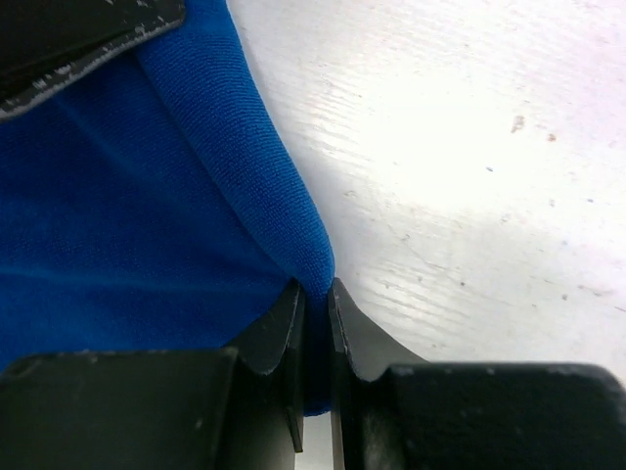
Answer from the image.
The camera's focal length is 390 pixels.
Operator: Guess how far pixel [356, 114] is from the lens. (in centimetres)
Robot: Approx. 14.9cm
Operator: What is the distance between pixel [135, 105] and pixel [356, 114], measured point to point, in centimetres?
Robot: Approx. 8.3cm
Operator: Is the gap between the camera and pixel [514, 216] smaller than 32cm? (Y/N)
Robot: Y
